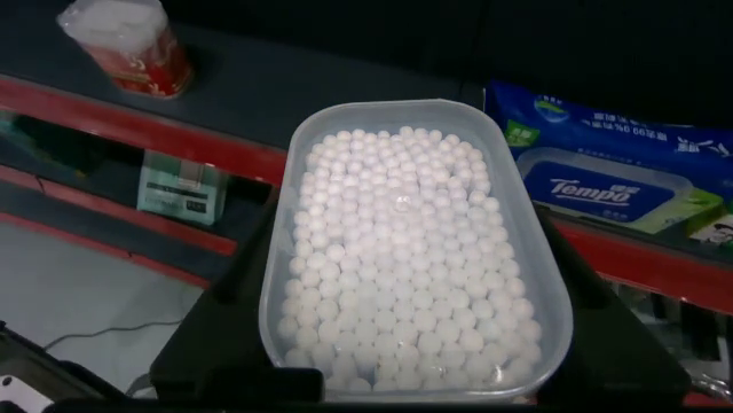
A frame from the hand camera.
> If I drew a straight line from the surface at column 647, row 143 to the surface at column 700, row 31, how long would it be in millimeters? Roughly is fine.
306 mm
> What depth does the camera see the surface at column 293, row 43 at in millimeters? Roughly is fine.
445 mm
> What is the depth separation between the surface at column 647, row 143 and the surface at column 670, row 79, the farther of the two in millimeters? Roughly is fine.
163 mm
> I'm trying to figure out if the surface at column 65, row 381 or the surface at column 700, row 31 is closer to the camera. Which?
the surface at column 65, row 381
